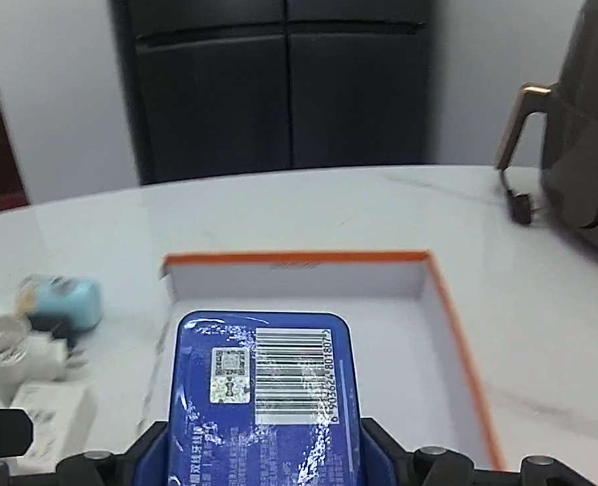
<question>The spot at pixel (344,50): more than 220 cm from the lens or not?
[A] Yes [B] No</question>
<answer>[B]</answer>
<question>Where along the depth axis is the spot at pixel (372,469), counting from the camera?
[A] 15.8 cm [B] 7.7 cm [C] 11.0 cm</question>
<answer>[C]</answer>
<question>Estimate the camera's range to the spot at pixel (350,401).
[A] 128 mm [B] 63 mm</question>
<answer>[A]</answer>
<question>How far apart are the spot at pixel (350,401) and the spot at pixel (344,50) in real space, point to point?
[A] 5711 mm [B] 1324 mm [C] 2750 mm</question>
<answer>[B]</answer>
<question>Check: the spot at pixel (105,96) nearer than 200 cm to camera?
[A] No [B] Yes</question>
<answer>[B]</answer>
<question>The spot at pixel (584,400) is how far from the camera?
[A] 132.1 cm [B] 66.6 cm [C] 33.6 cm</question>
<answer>[C]</answer>
